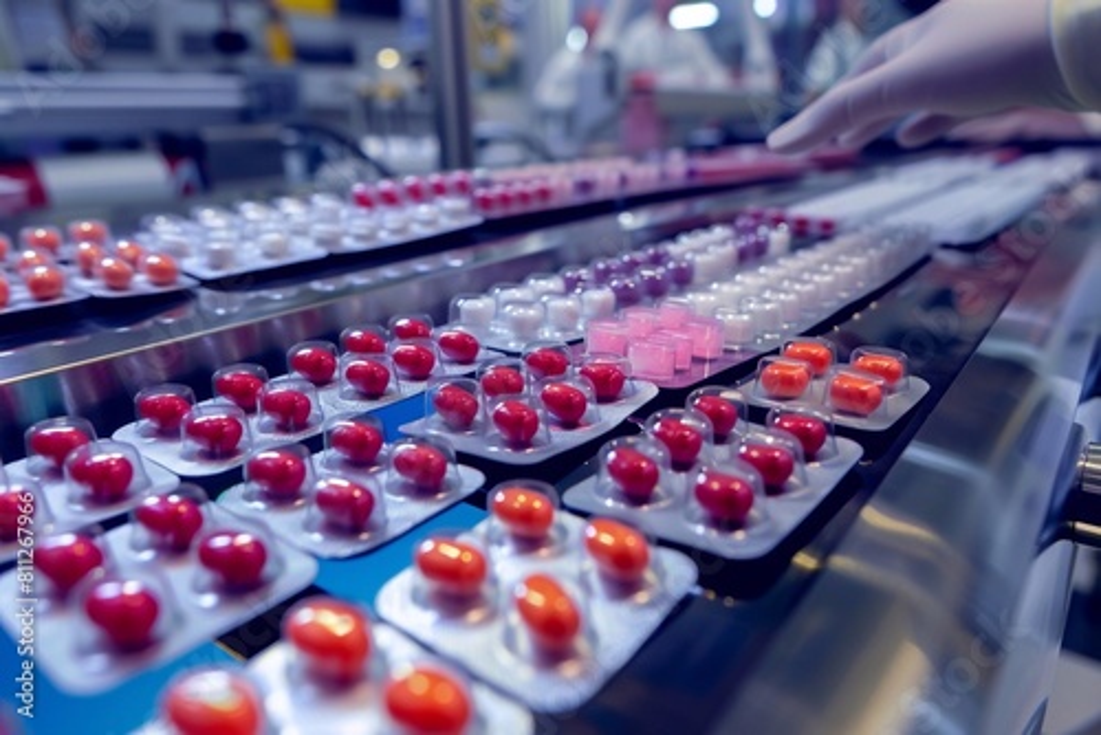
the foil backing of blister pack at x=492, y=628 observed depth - 8.0 inches
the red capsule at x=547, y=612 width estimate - 0.4 inches
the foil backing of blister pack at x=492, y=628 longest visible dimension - 2.4 inches
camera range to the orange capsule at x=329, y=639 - 7.4 inches
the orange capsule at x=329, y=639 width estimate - 0.6 inches
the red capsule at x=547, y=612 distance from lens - 7.7 inches
